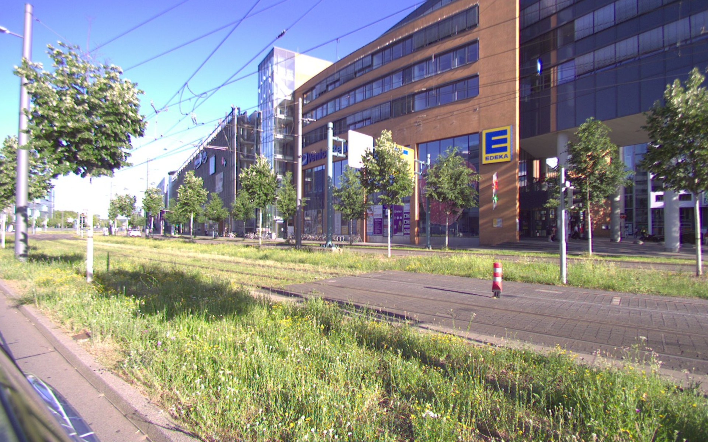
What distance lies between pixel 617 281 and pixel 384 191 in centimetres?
997

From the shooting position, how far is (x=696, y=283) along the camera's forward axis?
10540 mm

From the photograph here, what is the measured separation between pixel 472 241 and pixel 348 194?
12367mm

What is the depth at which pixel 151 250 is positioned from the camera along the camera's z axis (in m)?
28.2

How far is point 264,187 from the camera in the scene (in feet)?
82.1

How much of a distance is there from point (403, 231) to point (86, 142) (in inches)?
1329

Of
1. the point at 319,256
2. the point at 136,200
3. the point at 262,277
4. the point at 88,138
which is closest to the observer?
the point at 88,138

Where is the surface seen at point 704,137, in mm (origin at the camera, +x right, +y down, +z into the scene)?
(11610, -2612, 12007)

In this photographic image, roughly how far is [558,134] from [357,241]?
22840 millimetres

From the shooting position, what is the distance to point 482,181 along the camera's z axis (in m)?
33.5

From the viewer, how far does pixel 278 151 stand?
60.9m

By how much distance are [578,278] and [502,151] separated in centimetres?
2327

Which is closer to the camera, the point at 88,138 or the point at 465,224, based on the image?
the point at 88,138

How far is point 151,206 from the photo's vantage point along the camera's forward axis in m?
40.6

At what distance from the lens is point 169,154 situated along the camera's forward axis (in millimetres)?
25014

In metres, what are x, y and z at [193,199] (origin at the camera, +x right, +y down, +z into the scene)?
(-13.85, -1.78, 32.77)

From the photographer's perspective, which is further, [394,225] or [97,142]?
[394,225]

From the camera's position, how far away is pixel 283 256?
19.3 metres

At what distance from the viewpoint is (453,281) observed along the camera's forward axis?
37.9 ft

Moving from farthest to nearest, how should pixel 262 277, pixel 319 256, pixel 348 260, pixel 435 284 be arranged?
pixel 319 256, pixel 348 260, pixel 262 277, pixel 435 284

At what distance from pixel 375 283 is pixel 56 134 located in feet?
28.8

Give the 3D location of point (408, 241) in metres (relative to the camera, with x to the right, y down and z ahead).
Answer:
(6.47, 2.21, 39.52)

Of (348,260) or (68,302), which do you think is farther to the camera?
(348,260)
